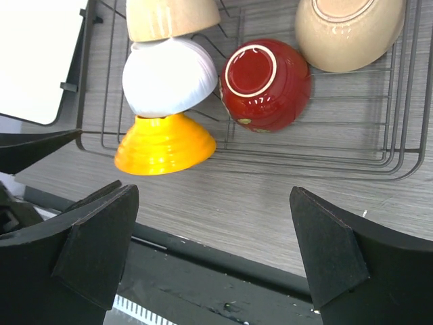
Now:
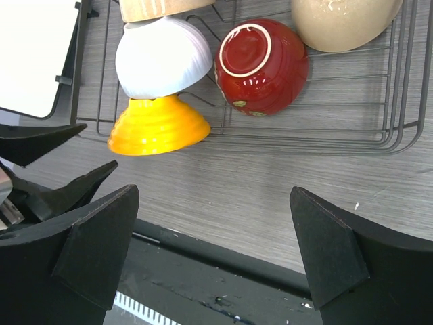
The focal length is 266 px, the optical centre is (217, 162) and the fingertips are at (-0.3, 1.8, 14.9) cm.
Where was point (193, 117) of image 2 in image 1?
[199, 133]
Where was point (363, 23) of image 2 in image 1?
[365, 46]
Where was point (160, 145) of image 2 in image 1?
[167, 165]
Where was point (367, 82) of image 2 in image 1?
[367, 103]
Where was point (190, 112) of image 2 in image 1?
[196, 129]
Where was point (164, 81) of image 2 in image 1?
[172, 100]
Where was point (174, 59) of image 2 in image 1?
[181, 79]
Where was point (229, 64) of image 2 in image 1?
[234, 84]
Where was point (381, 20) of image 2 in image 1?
[382, 44]
